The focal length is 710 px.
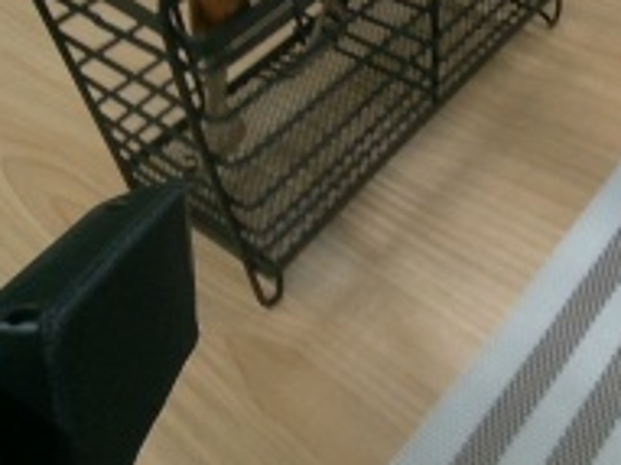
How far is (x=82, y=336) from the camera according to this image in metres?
0.071

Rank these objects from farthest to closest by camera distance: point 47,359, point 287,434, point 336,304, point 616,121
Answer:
point 616,121, point 336,304, point 287,434, point 47,359

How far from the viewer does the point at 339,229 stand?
279 millimetres

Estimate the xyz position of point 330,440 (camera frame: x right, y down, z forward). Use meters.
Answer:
(0.007, 0.065, 0.228)

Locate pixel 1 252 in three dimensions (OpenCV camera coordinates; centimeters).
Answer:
(-12.2, 0.7, 29.9)

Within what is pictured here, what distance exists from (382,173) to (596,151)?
0.090 m

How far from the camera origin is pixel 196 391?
246 millimetres

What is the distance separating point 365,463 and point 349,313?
0.054 m

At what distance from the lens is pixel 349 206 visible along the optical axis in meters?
0.285

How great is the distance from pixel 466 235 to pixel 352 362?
6.7 centimetres

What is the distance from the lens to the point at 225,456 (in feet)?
0.757

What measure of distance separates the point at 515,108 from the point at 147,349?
25.5cm

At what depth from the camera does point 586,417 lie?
0.217m

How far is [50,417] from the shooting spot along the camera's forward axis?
6.9cm

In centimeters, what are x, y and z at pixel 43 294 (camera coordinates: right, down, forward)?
(-2.5, 0.6, 7.0)

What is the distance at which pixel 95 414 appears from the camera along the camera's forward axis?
74 millimetres

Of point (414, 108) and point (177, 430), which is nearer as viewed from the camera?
point (177, 430)

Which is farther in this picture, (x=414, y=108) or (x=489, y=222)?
(x=414, y=108)

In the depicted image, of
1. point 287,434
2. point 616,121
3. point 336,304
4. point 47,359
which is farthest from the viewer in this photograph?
point 616,121

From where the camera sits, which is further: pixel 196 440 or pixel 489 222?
pixel 489 222

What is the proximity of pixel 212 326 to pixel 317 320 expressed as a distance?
38 millimetres

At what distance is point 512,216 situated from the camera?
26.9 centimetres

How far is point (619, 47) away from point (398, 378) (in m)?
0.199
